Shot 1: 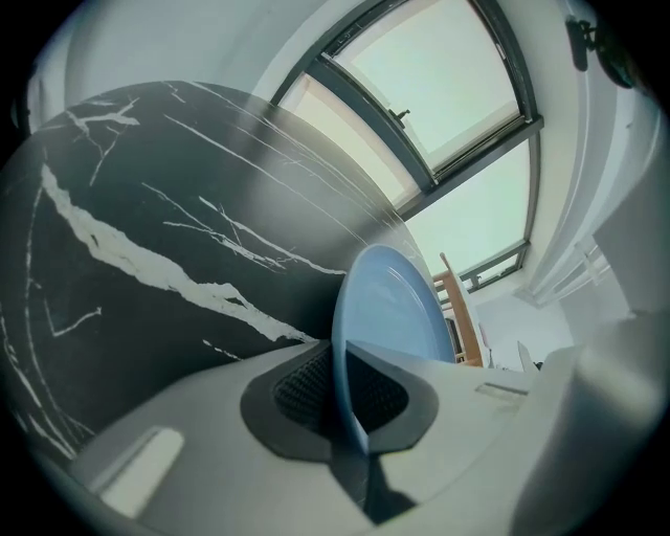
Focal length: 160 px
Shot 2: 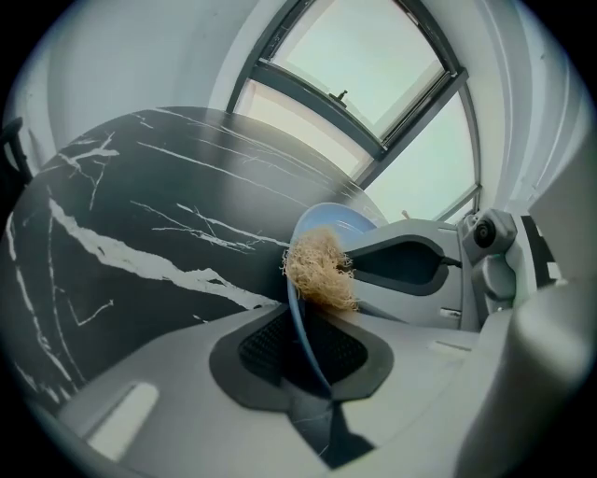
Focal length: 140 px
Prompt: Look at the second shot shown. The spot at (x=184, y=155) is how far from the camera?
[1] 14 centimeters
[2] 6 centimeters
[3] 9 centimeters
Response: 1

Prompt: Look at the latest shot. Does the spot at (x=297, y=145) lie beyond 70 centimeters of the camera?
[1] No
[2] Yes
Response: 1

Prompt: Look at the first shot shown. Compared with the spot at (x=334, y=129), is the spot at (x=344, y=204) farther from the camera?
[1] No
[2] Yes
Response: 1

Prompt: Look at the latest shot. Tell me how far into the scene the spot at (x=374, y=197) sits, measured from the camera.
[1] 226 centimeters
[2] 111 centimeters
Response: 2

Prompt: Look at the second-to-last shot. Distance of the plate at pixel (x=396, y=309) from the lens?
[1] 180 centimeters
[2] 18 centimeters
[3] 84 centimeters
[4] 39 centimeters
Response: 2

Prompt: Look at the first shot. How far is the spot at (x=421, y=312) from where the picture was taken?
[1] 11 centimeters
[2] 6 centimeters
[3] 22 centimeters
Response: 3

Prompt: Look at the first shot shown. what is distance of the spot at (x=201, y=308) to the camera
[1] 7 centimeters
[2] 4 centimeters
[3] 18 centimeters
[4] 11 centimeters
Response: 1

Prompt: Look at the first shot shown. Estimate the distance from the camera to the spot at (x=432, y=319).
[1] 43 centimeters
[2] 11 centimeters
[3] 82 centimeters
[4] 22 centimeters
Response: 4

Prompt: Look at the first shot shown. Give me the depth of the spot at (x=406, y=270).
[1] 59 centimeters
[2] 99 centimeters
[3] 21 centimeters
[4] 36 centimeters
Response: 3

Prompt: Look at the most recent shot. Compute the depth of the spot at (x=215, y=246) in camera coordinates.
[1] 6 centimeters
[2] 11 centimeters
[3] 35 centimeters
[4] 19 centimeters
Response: 2

